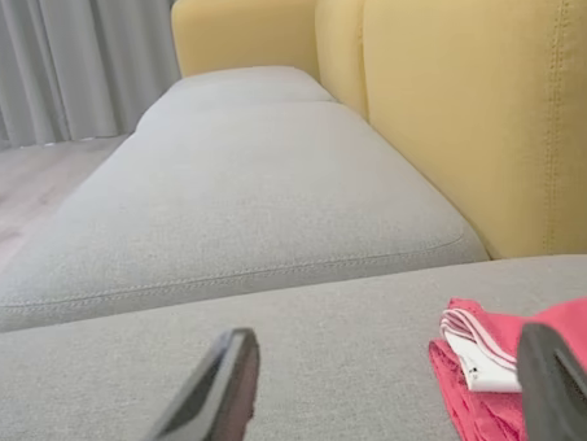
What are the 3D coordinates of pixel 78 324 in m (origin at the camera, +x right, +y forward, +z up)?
(-0.156, 0.485, -0.077)

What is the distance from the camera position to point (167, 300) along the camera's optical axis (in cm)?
65.7

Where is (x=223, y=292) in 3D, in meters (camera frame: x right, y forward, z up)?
(-0.070, 0.658, -0.074)

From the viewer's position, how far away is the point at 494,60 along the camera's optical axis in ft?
2.283

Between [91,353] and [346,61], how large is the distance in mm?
1516

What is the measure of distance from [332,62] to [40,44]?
2.076 meters

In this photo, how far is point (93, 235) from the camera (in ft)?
2.470

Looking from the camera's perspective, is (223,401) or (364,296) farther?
(364,296)

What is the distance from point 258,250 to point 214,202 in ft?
0.447

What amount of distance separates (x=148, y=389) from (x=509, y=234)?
46.1 cm

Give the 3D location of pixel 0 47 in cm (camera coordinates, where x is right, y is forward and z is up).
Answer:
(-147.8, 358.8, 86.8)

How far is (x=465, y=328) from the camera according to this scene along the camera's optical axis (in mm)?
352

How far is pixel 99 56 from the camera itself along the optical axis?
362.1 cm

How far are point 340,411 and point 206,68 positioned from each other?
8.718 ft

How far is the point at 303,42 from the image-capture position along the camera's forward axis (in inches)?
109.17

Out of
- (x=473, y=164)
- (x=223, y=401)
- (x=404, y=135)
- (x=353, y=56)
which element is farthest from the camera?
(x=353, y=56)

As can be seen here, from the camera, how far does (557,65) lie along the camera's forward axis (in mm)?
594

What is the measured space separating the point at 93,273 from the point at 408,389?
440mm

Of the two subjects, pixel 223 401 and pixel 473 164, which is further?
pixel 473 164

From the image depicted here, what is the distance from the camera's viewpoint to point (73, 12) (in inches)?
139.81

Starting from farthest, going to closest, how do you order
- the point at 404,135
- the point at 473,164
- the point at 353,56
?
the point at 353,56
the point at 404,135
the point at 473,164

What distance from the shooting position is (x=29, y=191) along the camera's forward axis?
8.677 feet

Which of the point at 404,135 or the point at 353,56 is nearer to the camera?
the point at 404,135
